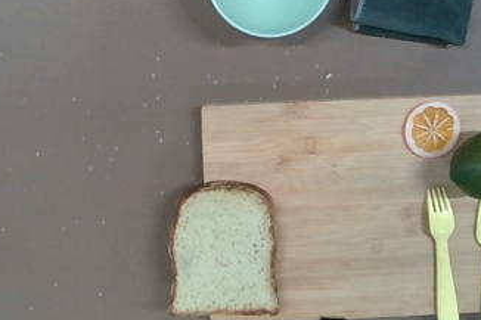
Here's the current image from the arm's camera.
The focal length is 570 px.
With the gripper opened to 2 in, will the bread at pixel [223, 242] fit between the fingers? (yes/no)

no

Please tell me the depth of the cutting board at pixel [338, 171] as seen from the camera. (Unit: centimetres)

about 58.8 cm

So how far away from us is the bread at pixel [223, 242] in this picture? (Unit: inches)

about 23.0 in

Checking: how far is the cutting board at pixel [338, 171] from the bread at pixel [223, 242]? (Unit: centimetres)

about 13.9 cm

